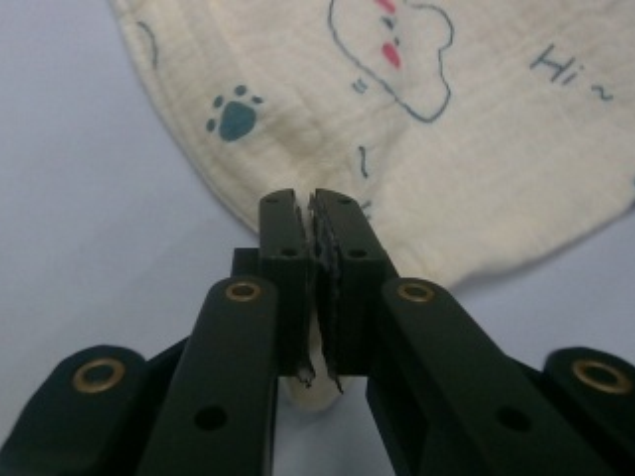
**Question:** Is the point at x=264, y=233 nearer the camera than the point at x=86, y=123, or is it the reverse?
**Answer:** The point at x=264, y=233.

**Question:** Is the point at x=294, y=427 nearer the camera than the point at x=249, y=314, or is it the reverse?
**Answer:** The point at x=249, y=314.

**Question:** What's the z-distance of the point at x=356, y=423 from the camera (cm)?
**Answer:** Approximately 9.6 centimeters.

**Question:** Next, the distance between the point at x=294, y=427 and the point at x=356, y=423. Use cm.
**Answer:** Approximately 1.4 centimeters.

